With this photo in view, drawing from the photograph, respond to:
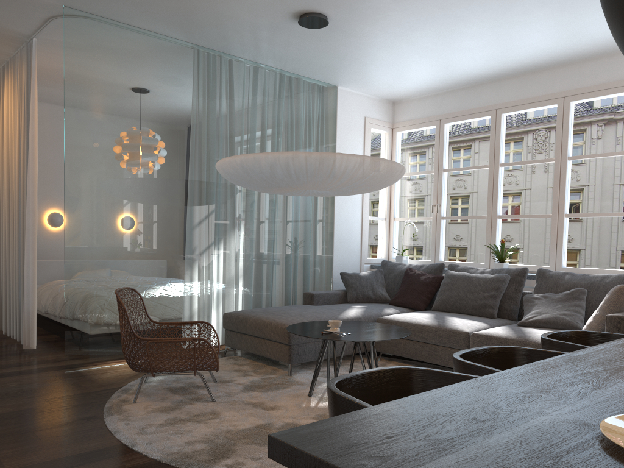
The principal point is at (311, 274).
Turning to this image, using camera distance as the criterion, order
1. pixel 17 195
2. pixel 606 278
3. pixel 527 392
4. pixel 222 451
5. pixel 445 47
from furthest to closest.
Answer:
pixel 17 195 > pixel 445 47 > pixel 606 278 > pixel 222 451 > pixel 527 392

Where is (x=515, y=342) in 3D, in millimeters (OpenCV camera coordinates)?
(1450, 487, 3844)

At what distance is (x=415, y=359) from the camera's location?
4.98 metres

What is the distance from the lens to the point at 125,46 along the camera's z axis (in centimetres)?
437

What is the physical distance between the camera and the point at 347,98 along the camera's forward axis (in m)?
6.05

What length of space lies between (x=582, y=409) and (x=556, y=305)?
3.23 metres

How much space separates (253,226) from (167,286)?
42.1 inches

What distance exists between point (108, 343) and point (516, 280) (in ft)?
11.6

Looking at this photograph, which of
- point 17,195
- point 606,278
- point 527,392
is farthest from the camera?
point 17,195

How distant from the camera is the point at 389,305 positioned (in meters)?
5.44

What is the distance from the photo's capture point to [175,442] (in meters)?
2.80

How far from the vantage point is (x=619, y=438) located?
3.43ft

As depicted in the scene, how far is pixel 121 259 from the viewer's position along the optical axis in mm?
4448

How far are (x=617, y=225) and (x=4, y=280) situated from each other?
58829 millimetres

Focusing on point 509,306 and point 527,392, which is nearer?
point 527,392

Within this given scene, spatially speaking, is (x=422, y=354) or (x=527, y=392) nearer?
(x=527, y=392)

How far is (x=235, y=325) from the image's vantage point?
4.74m

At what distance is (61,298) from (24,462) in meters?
3.09

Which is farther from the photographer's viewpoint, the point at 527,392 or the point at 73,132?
the point at 73,132

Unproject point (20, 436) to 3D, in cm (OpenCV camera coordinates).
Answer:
(-154, 85, 284)

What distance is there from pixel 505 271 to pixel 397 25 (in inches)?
91.1

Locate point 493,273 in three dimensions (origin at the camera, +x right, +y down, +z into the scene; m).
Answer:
(1.67, -0.01, 4.96)

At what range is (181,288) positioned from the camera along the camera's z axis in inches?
190
